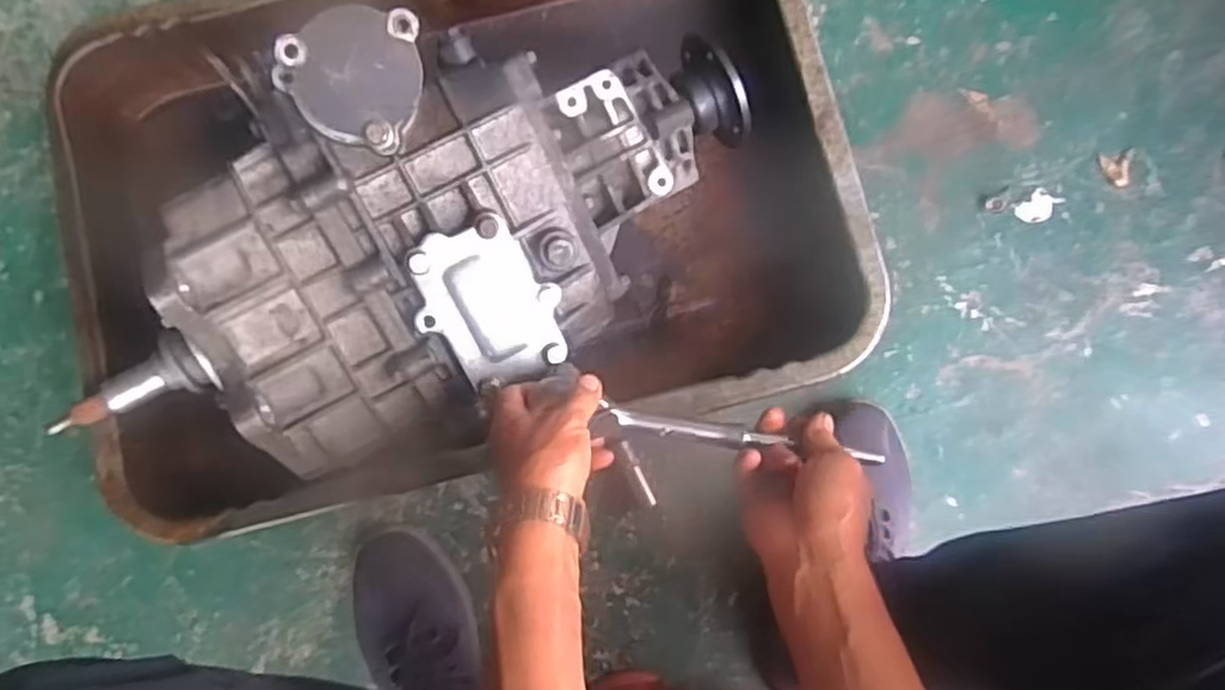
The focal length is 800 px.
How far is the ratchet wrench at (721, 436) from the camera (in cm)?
54.7
